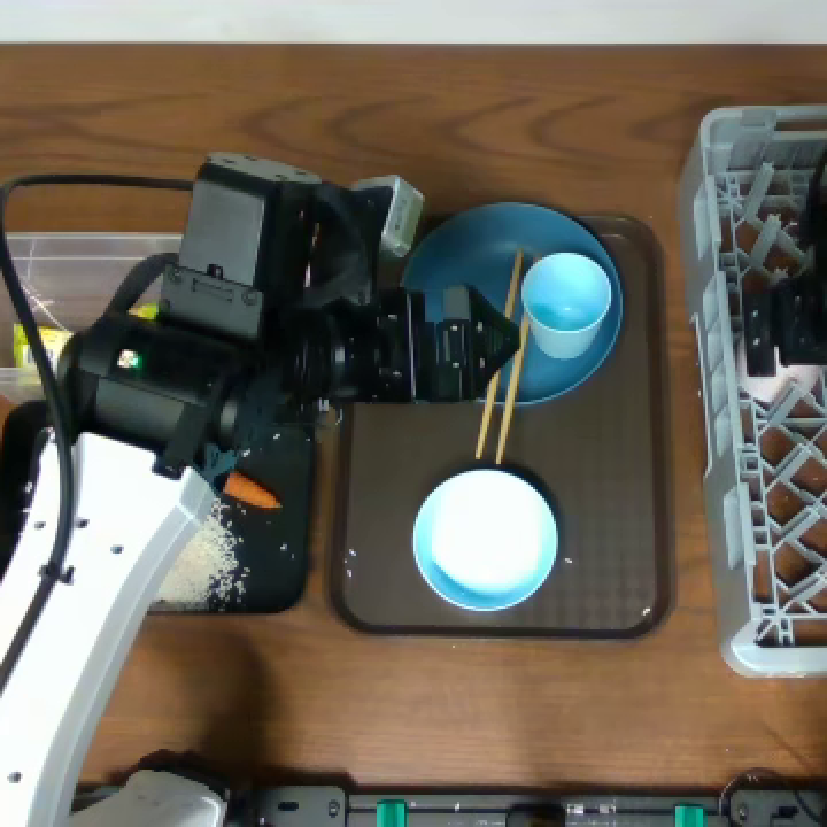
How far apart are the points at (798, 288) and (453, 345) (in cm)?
31.4
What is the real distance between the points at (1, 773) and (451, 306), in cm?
32.0
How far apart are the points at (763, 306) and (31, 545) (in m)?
0.55
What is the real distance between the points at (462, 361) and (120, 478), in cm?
20.7
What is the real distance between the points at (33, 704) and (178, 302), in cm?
19.2
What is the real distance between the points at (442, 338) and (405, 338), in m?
0.02
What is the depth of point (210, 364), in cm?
45.2
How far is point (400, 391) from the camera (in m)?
0.58
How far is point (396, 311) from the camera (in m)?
0.58
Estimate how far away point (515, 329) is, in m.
0.63
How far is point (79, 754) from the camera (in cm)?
43.1
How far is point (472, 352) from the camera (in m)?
0.58
